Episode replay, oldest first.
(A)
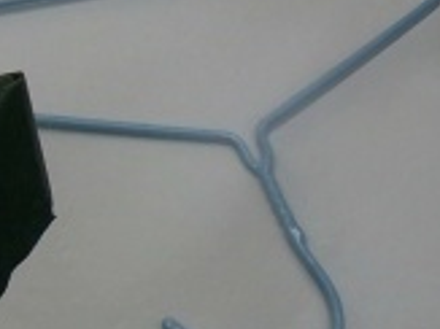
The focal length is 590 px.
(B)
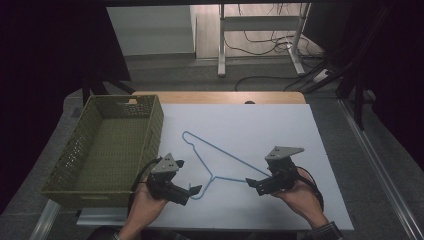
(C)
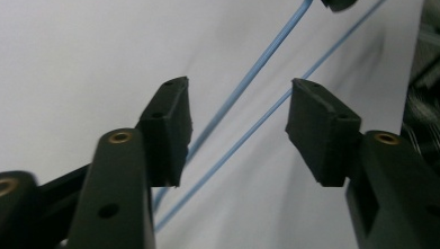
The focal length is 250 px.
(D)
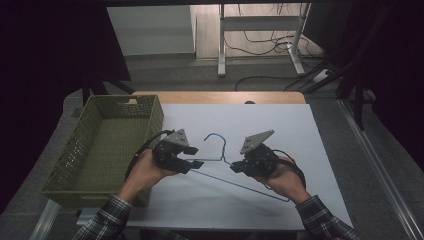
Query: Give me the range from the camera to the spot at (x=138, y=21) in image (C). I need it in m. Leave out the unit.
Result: 0.295
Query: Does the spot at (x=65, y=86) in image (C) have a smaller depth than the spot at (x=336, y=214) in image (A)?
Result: No.
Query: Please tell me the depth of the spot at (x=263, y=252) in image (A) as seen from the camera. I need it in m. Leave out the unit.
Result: 0.216
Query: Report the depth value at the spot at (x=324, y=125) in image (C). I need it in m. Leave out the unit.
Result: 0.086
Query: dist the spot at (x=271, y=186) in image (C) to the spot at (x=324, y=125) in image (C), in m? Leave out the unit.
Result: 0.150
